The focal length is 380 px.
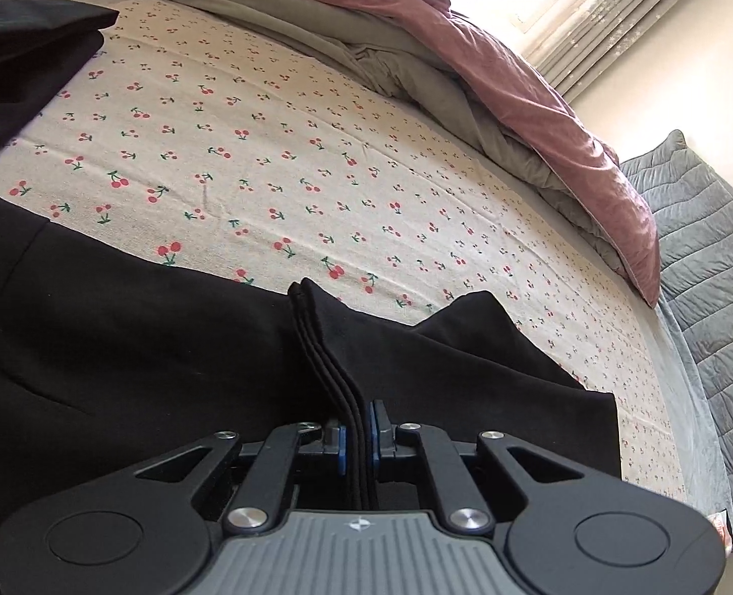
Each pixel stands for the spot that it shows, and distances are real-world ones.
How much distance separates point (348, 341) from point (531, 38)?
265.8 cm

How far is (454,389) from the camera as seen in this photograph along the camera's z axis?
0.675 feet

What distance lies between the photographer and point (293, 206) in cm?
27.1

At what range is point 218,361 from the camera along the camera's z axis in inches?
6.21

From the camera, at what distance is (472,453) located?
0.09m

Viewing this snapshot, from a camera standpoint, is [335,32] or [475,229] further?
[335,32]

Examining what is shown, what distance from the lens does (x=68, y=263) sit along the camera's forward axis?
0.437 ft

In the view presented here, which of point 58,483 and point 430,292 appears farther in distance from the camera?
point 430,292

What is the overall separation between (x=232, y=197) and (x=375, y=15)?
1.514 ft

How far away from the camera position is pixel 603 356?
485 millimetres

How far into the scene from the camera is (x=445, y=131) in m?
0.60

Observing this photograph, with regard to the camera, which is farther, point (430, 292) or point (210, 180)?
point (430, 292)

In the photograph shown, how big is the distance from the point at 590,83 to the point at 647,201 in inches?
50.15

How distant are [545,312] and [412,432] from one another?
38.3 centimetres

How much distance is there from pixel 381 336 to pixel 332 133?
257mm

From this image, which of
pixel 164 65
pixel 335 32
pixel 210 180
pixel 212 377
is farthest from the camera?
pixel 335 32

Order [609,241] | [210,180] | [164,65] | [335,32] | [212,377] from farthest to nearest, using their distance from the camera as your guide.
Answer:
[609,241]
[335,32]
[164,65]
[210,180]
[212,377]

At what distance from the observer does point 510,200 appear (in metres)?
0.59

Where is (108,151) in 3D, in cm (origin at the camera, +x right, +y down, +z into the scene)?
(-17.6, -10.4, 19.9)

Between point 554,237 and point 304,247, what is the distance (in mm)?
577

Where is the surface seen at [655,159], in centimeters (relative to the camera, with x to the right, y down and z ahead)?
(143.5, -71.7, 136.3)

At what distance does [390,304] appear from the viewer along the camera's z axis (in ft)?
0.88

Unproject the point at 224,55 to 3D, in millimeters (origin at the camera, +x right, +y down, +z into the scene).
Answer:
(-161, -283, 344)
